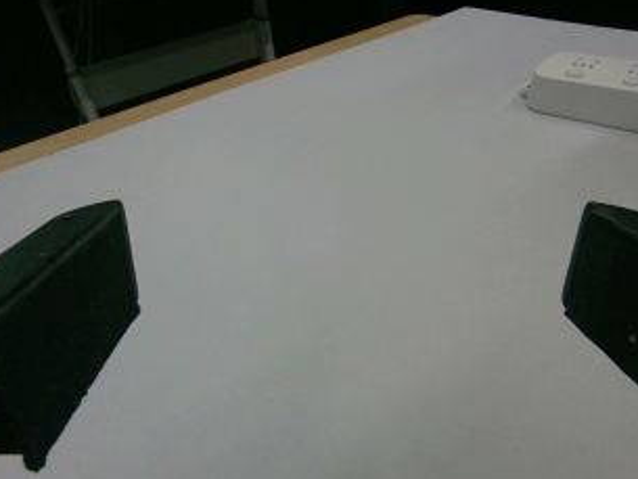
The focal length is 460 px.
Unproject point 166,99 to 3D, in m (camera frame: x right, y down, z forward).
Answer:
(-0.178, -0.164, 0.527)

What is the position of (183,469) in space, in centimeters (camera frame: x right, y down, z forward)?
(-5.4, 9.2, 18.0)

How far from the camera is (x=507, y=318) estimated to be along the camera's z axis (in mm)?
225

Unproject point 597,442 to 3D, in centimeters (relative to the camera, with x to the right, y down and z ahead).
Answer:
(10.6, 7.8, 17.3)

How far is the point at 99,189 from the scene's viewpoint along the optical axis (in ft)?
1.209

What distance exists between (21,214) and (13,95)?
1.679 m

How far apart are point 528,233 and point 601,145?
0.136 meters

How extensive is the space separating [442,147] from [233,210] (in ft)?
0.576

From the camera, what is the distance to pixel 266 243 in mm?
291

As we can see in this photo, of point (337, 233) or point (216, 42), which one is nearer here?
point (337, 233)

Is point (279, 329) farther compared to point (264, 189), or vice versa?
point (264, 189)

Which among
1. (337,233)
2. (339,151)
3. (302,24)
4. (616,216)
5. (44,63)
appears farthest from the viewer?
(302,24)

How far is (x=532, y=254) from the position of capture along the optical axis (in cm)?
26.0

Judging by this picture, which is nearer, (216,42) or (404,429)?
(404,429)

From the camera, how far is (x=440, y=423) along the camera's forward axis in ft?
0.609

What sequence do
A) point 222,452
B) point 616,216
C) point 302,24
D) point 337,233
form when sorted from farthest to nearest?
point 302,24 → point 337,233 → point 222,452 → point 616,216

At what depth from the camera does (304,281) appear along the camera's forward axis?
26.0 cm

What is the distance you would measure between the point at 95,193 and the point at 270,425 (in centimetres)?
26.2

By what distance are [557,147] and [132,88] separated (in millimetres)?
1490

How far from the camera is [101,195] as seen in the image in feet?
1.182

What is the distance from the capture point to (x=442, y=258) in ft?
0.866

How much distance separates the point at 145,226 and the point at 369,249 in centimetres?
15.9

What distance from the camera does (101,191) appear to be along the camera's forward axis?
14.34 inches
